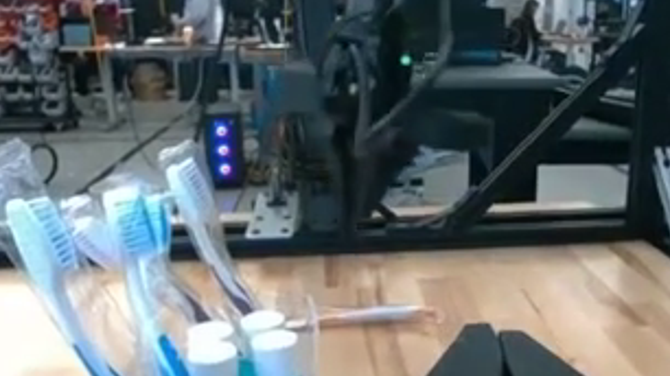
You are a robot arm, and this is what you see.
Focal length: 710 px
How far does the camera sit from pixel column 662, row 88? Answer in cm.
I'd estimate 72.6 cm.
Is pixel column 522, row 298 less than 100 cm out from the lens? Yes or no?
yes
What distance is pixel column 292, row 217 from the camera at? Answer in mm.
I'd say 757 mm.
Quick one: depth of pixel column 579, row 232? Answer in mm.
Its depth is about 760 mm.
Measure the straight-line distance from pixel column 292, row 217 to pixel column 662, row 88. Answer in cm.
About 41.7 cm.
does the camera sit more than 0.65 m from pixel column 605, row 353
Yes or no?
no
